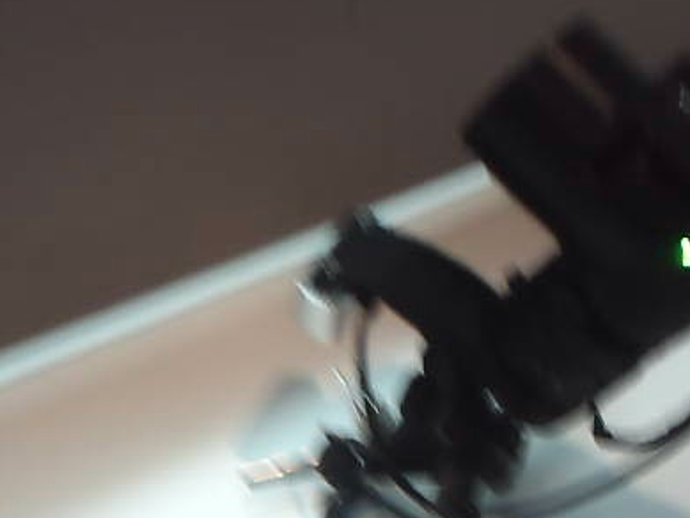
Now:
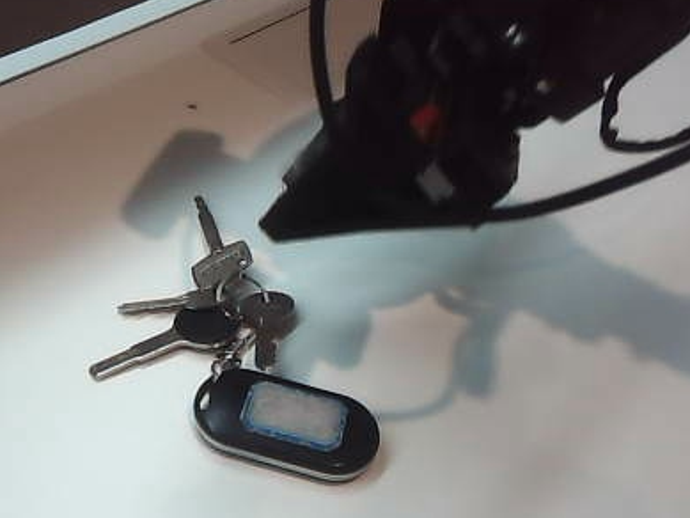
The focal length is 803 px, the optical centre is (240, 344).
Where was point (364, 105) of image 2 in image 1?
moved
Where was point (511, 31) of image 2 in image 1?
moved
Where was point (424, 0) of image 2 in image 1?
moved
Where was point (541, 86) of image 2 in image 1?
moved
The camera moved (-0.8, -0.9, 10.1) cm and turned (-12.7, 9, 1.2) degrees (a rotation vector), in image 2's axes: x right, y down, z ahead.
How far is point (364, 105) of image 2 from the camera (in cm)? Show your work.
Same point in image 1: it moved, so can't triangulate
Estimated depth ≈ 23.4 cm
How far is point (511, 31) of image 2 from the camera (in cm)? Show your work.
Same point in image 1: it moved, so can't triangulate
Estimated depth ≈ 21.4 cm
